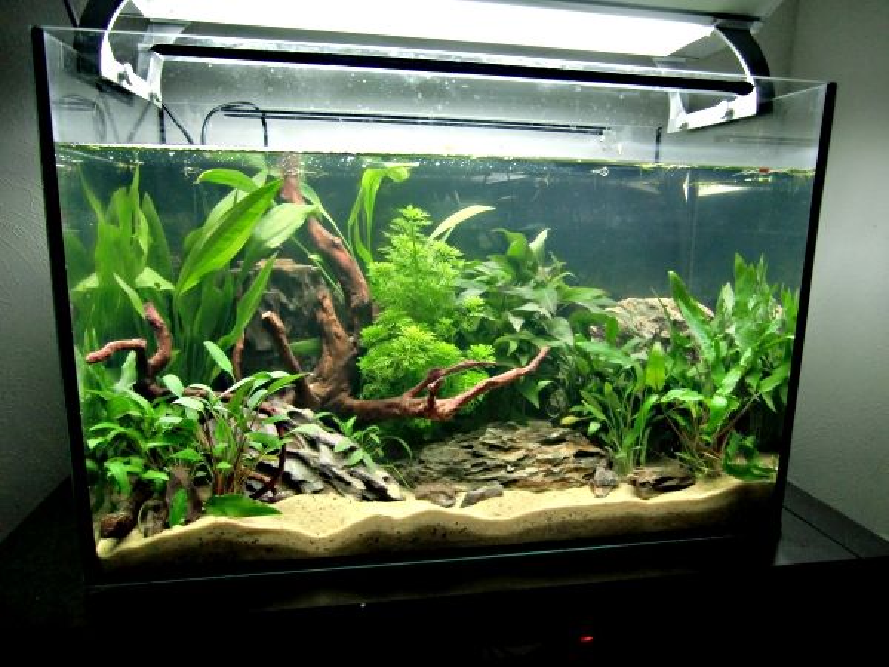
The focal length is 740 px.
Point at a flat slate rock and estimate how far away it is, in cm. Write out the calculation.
Position in the image: (510, 458)
Edges: (402, 469), (606, 454)
Span in the image = √((606 − 402)² + (469 − 454)²) = 205 px
True span ≈ 16.2 cm
Depth = focal length × true span / span in the image = 740 × 16.2 / 205 = 58.5 cm
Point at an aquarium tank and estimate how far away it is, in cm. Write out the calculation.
Position in the image: (420, 301)
Edges: (58, 295), (805, 307)
Span in the image = √((805 − 58)² + (307 − 295)²) = 747 px
True span ≈ 58.5 cm
Depth = focal length × true span / span in the image = 740 × 58.5 / 747 = 58.0 cm
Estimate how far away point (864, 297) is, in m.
0.698
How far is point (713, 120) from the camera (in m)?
0.632
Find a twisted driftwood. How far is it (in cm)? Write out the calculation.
Position in the image: (326, 369)
Edges: (86, 356), (535, 369)
Span in the image = √((535 − 86)² + (369 − 356)²) = 449 px
True span ≈ 36.0 cm
Depth = focal length × true span / span in the image = 740 × 36.0 / 449 = 59.3 cm
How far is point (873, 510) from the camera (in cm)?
70.6
